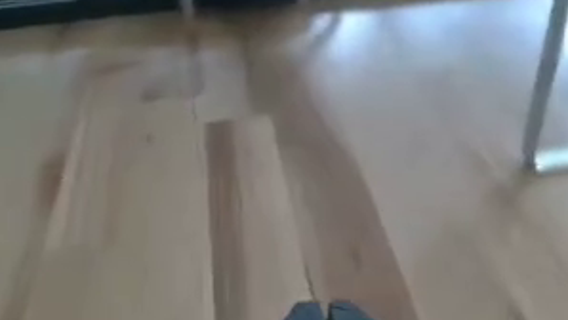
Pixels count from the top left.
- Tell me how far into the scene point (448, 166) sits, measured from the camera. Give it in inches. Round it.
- Approximately 14 in.
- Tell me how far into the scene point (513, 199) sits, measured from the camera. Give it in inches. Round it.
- Approximately 13 in.
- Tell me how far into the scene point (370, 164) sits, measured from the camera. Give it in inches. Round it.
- Approximately 15 in.
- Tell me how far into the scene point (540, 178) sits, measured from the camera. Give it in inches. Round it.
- Approximately 14 in.
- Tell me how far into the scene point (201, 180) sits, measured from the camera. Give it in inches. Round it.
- Approximately 15 in.
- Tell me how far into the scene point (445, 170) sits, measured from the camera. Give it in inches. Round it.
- Approximately 14 in.
